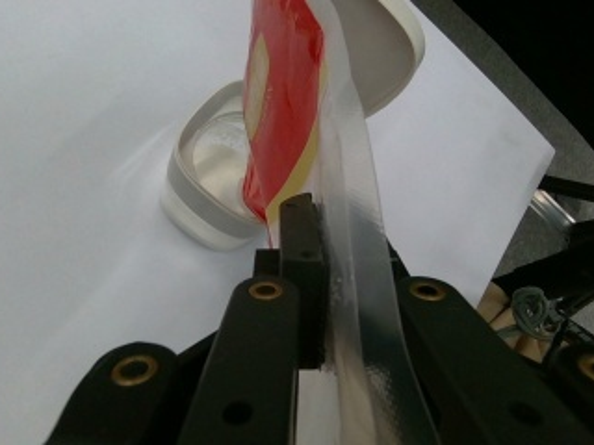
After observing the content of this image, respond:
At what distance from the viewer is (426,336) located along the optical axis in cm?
6.7

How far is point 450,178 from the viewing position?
400 millimetres

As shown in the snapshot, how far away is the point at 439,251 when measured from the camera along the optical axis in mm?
378

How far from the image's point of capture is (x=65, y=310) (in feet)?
0.84

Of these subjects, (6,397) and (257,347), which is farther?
(6,397)

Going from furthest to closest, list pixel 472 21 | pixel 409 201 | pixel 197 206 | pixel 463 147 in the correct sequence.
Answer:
pixel 472 21 > pixel 463 147 > pixel 409 201 > pixel 197 206

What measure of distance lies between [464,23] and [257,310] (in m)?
1.55

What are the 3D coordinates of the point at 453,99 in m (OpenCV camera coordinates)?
(0.162, -0.128, 0.423)

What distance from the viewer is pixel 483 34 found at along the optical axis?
1376 millimetres

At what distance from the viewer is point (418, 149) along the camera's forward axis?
0.39m

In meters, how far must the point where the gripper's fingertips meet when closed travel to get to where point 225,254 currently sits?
0.20

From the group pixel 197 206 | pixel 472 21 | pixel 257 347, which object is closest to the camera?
pixel 257 347

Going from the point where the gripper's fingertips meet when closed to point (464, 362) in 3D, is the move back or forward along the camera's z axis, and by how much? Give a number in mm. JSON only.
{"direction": "back", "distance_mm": 51}

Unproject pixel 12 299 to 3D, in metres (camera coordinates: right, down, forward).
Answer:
(-0.180, 0.049, 0.246)

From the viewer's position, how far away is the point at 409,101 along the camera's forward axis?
400mm

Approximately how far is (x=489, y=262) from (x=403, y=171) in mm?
124

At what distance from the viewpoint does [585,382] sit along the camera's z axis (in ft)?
0.20

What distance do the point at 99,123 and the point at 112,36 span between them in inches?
2.89

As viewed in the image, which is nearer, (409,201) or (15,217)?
(15,217)

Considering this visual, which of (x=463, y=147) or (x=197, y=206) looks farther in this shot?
(x=463, y=147)

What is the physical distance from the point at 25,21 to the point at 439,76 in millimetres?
370

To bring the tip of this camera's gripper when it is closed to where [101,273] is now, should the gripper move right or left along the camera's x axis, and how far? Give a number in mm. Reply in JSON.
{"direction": "left", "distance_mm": 138}

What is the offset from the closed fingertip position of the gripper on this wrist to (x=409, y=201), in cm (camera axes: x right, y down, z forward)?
(9.8, -2.2, 26.5)

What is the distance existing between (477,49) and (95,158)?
4.609 feet

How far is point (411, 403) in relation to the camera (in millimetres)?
63

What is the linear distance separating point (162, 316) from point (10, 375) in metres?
0.10

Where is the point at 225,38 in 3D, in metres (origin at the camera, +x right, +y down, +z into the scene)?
(-0.061, -0.157, 0.339)
